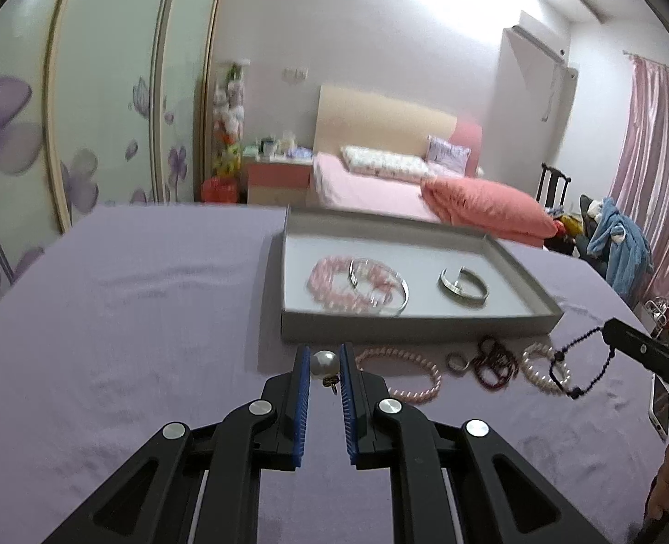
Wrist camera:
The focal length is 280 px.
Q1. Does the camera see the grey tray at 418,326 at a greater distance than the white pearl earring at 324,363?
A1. yes

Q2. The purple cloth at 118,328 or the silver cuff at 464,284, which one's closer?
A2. the purple cloth

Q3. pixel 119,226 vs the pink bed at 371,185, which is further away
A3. the pink bed at 371,185

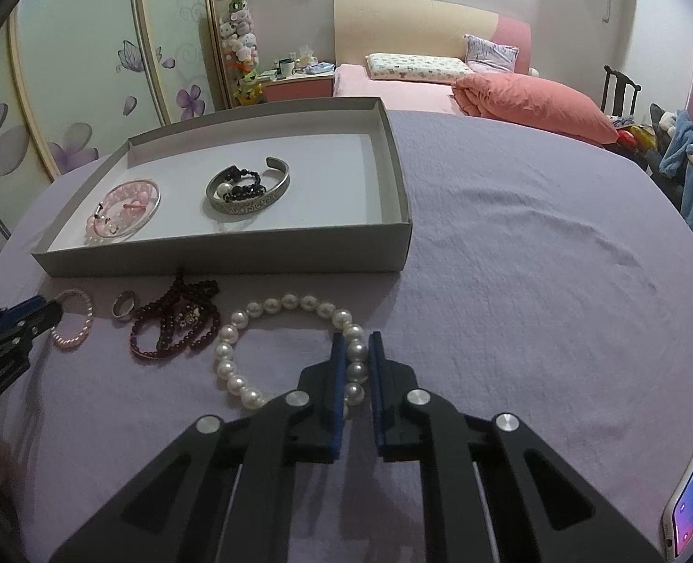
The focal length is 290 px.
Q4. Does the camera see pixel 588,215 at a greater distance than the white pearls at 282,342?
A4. yes

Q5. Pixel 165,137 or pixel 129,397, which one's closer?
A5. pixel 129,397

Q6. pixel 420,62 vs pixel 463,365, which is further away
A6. pixel 420,62

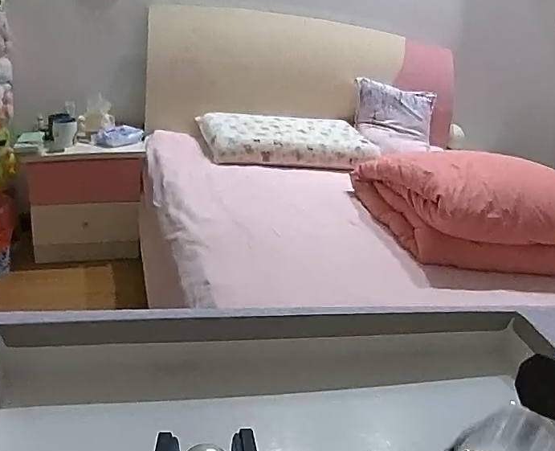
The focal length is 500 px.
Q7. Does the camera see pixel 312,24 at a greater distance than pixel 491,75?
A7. no

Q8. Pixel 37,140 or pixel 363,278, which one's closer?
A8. pixel 363,278

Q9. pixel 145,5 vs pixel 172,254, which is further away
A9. pixel 145,5

